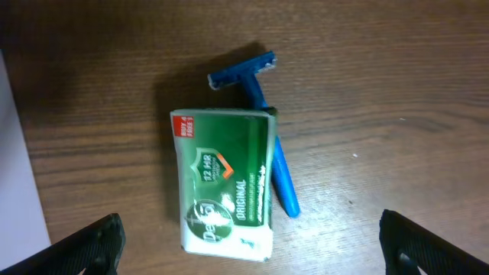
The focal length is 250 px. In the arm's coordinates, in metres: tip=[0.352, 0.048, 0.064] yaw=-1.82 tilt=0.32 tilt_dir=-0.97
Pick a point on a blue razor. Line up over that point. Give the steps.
Blue razor: at (240, 72)
Going straight down, the gripper lands at: (226, 188)
Offset right in the image: about 0.012 m
Offset up in the image: about 0.061 m
Image right, in the arm's axes = (cos(yaw), sin(yaw)) = (cos(-1.82), sin(-1.82)) = (-0.247, -0.969)
Image up, in the arm's axes = (-sin(yaw), cos(yaw)) = (0.969, -0.247)
Move = offset right * image right + offset up * image up = 0.012 * (-0.247, -0.969) + 0.061 * (0.969, -0.247) = (0.056, -0.027) m
New position = tip + move = (0.352, 0.048) + (0.056, -0.027) = (0.408, 0.021) m
Distance to move = sqrt(0.056^2 + (-0.027)^2) = 0.062 m
Lined up to begin with (within 0.02 m)? 0.062 >= 0.02, so no
